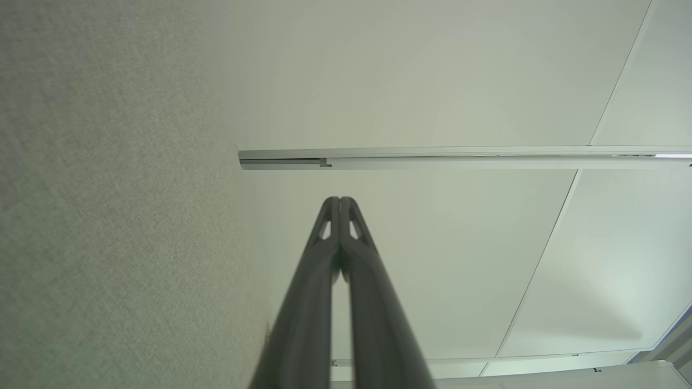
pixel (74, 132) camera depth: 6 inches
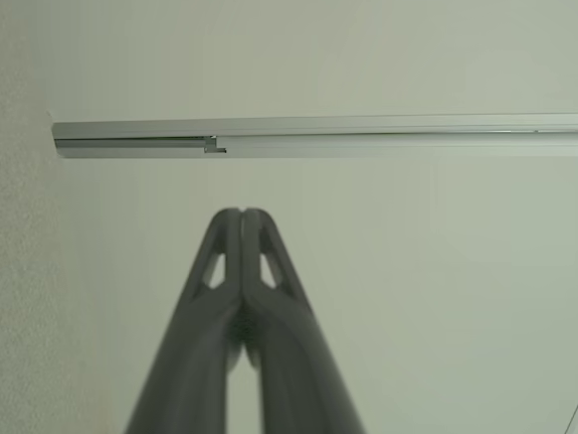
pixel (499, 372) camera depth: 43 inches
